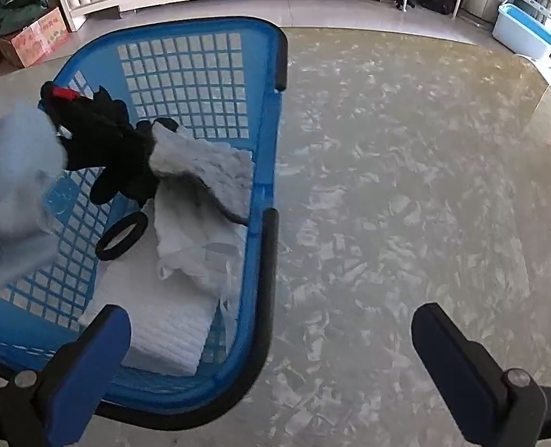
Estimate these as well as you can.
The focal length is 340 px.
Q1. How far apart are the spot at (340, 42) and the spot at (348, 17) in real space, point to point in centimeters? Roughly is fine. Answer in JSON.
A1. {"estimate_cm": 106}

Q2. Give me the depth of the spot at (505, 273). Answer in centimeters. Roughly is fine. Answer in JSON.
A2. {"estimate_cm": 25}

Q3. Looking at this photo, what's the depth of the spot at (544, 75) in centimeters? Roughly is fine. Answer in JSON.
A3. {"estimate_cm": 42}

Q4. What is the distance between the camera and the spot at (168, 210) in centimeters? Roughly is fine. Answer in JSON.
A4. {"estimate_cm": 22}

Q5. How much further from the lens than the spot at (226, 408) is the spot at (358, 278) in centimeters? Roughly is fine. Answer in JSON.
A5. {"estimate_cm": 16}

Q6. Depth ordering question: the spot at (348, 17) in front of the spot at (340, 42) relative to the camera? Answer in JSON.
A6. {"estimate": false}

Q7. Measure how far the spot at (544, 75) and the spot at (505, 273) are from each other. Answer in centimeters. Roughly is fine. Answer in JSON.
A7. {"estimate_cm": 45}

